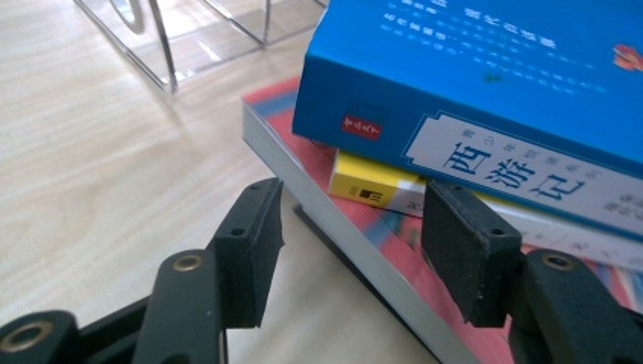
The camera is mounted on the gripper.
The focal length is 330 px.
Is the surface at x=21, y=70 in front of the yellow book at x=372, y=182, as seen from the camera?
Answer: No.
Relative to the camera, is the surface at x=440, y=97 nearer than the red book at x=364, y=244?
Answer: Yes.
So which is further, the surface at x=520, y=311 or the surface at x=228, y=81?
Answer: The surface at x=228, y=81.
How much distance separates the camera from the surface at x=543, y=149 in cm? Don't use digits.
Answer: Nine centimetres.
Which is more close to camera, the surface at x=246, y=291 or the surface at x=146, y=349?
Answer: The surface at x=146, y=349.
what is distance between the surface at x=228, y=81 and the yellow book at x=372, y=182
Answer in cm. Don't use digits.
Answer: Sixteen centimetres.
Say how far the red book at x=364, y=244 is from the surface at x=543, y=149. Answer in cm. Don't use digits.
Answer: Six centimetres.
